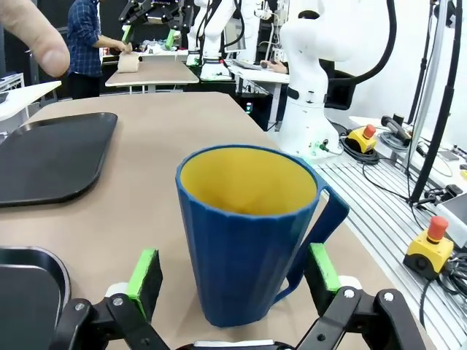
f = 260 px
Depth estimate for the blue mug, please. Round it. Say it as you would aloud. Eleven centimetres.
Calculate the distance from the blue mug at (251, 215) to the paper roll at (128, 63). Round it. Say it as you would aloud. Two hundred four centimetres.
